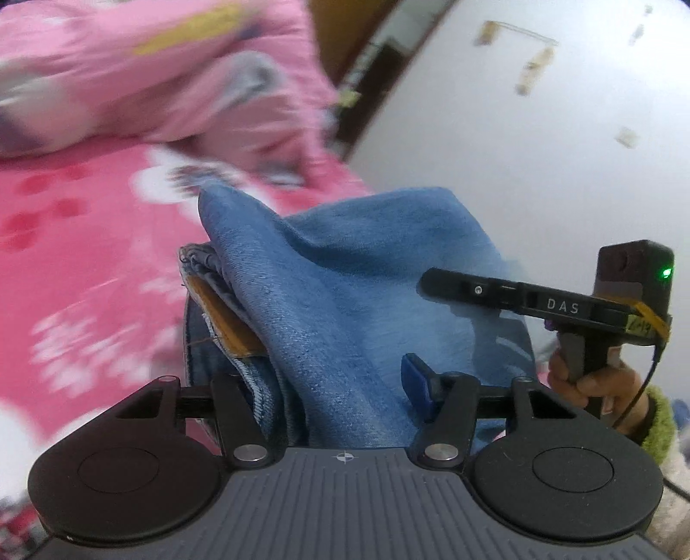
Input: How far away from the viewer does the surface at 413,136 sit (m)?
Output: 1.90 meters
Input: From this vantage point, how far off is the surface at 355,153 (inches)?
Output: 88 inches
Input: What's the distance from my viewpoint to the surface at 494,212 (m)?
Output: 1.58 meters
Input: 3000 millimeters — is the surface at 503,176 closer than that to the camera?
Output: yes
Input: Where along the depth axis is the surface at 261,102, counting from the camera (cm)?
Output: 49 centimeters
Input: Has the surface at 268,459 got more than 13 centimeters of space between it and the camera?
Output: no
